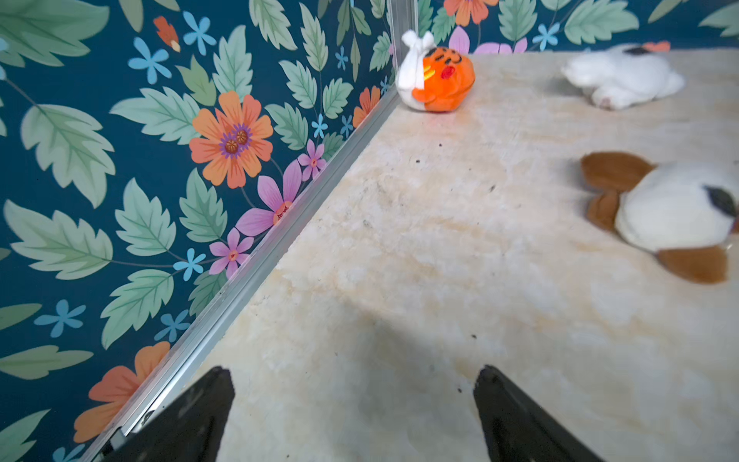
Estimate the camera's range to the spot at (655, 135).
Roughly 24.5 cm
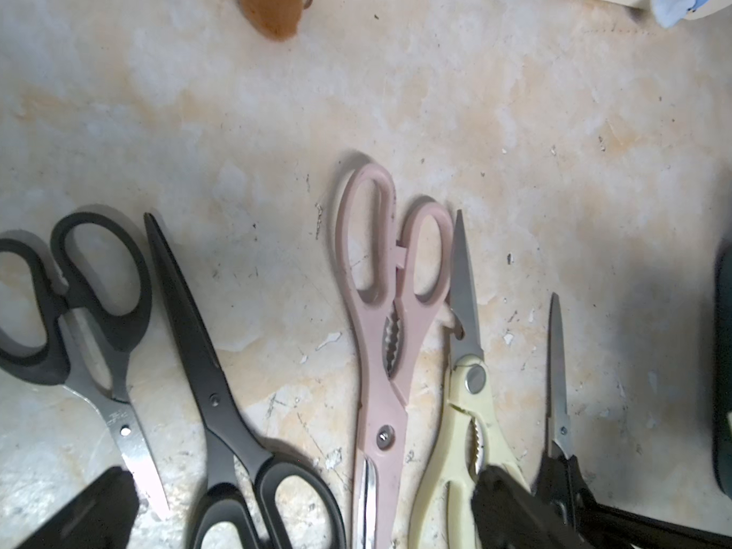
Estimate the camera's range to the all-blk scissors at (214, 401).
Roughly 13.9 cm
